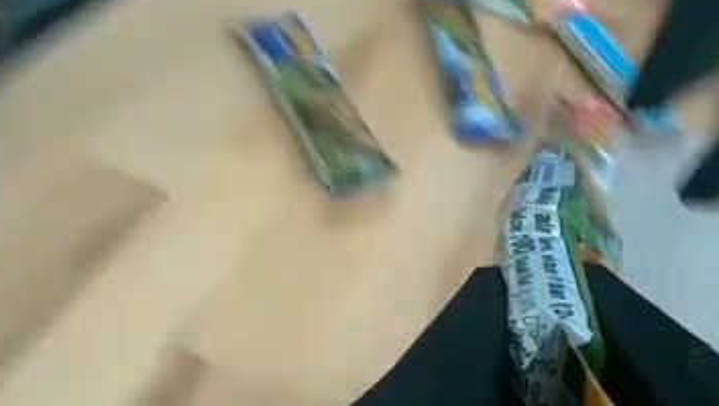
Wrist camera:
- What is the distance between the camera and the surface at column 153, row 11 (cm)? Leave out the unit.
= 37.1
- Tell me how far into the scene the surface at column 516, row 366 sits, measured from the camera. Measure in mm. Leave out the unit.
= 78
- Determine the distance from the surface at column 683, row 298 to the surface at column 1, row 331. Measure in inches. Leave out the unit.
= 12.0
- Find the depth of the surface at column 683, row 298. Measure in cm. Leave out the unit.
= 33.0
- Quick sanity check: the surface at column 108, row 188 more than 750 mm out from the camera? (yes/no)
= No
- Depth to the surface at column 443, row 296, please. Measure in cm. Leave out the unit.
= 30.1
